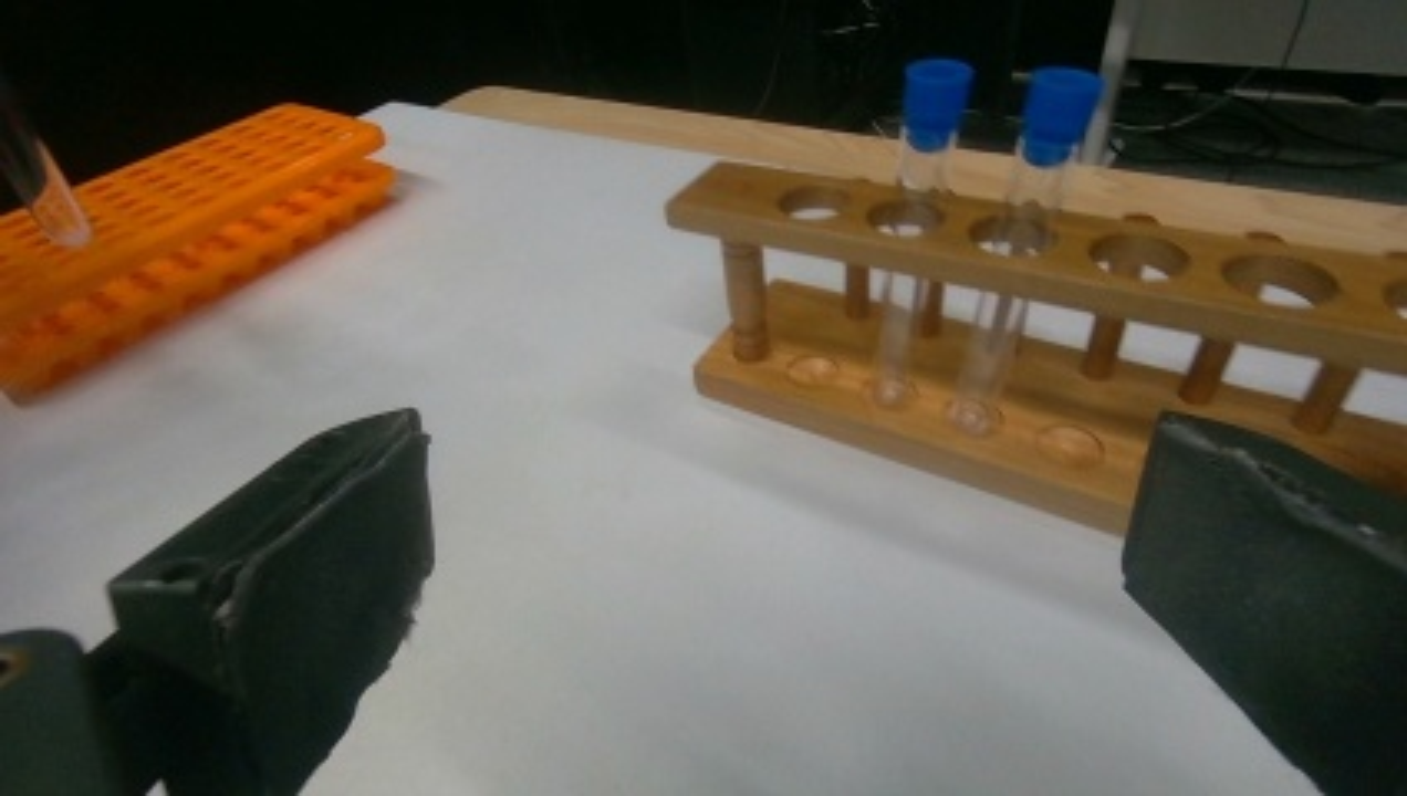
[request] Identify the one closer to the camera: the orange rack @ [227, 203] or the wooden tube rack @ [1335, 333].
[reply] The wooden tube rack
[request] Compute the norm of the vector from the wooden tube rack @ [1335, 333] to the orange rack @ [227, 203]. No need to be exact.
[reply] 47 centimetres
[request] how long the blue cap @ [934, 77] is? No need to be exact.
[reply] 2 centimetres
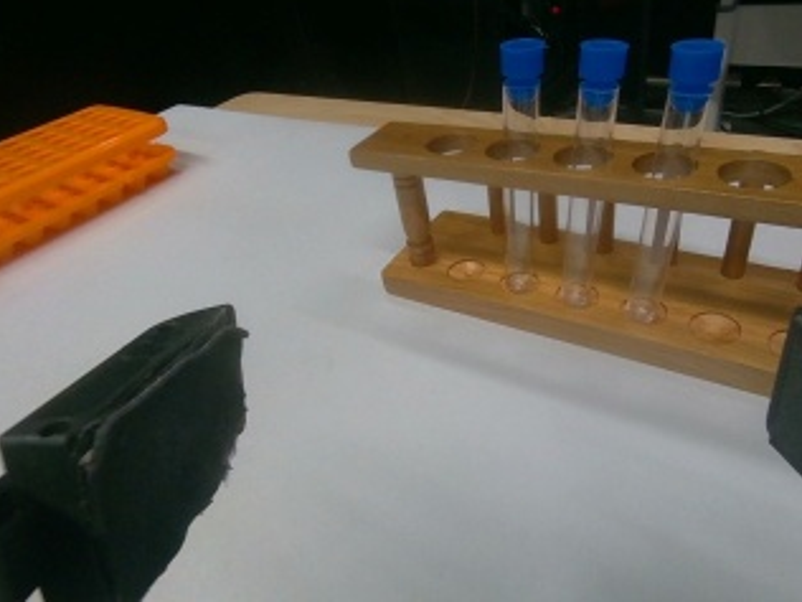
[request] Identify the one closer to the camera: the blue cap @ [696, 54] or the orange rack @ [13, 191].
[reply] The blue cap
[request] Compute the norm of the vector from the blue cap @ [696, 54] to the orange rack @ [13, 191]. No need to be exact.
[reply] 44 centimetres
